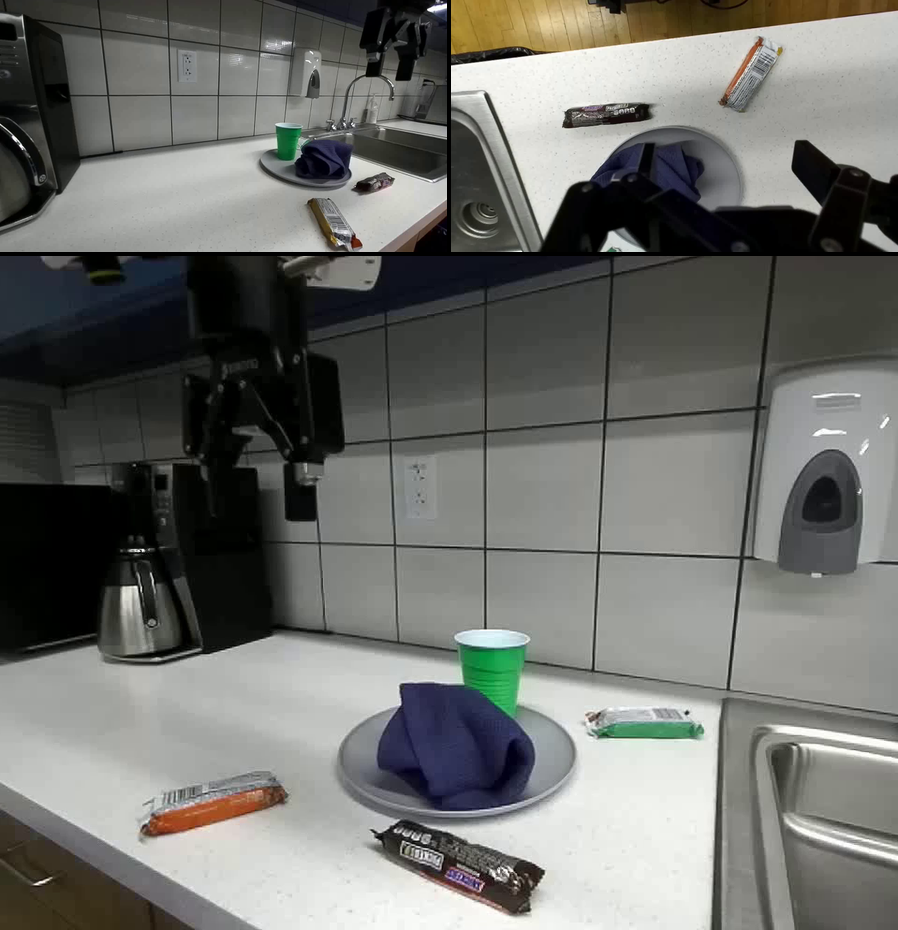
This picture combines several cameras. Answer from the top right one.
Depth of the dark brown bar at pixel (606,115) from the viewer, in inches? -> About 15.8 inches.
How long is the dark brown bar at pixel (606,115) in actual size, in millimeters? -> 135 millimeters or so.
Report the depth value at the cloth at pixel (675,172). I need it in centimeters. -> I'd say 39.0 centimeters.
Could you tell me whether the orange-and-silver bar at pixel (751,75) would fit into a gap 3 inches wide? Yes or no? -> yes
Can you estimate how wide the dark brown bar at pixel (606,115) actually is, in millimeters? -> It measures about 32 millimeters.
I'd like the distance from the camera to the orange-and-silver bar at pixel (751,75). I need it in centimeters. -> That's 39.3 centimeters.
